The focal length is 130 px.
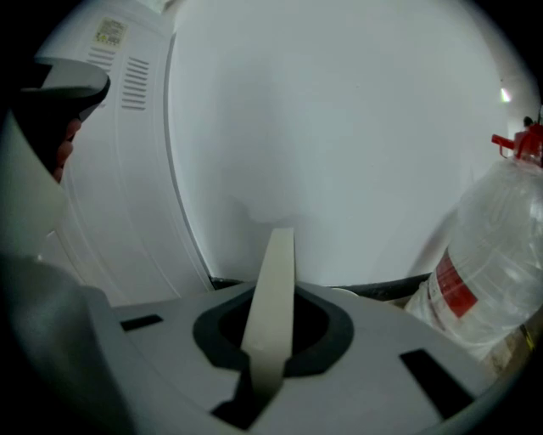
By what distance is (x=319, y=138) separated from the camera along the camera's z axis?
168mm

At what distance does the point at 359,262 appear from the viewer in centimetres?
24.4

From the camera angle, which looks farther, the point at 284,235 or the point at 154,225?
the point at 154,225

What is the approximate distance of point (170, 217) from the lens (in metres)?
0.233

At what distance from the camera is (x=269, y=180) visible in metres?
0.208

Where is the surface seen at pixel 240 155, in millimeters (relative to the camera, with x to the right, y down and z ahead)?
(-56, -102, 199)

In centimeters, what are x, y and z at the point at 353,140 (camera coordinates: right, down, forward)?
(12.0, -11.5, 15.9)

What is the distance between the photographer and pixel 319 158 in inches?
7.10

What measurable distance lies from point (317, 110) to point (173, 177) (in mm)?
306

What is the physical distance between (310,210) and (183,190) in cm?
27.1

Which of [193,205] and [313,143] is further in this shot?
[193,205]

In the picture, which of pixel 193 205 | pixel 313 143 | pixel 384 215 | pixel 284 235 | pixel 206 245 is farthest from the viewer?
pixel 206 245

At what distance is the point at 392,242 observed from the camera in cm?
21.2

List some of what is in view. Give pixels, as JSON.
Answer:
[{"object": "water bottle", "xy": [485, 262]}, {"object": "pale strip", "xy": [278, 254]}]

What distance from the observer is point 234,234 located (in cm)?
26.4

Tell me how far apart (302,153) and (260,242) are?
0.604 ft

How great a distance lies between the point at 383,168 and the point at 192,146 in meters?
0.347

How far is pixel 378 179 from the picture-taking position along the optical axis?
0.173 metres
